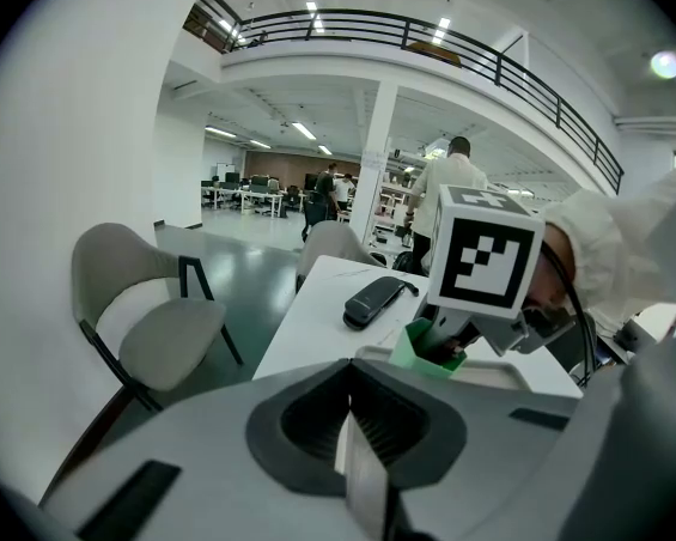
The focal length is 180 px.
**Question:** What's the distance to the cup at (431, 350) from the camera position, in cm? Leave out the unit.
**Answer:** 14.7

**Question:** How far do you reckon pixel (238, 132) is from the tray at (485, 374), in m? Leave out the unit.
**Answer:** 6.384

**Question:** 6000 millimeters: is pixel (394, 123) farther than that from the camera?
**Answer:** no

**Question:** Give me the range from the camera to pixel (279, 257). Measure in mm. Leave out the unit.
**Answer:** 2535

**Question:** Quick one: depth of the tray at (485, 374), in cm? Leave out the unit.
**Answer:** 22.9

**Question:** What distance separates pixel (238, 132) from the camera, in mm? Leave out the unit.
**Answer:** 4037

